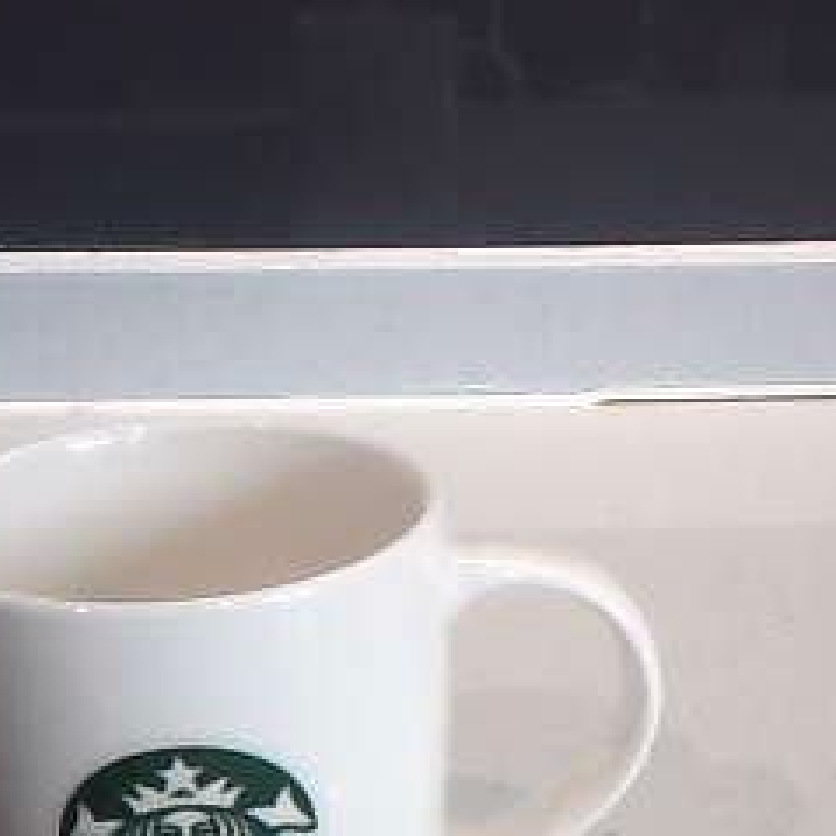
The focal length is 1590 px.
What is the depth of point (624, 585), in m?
0.448
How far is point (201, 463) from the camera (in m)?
0.294
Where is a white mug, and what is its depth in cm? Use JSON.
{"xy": [187, 753], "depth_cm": 23.8}
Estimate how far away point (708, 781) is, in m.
0.354
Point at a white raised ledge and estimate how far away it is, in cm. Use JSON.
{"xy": [547, 320], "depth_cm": 58.1}
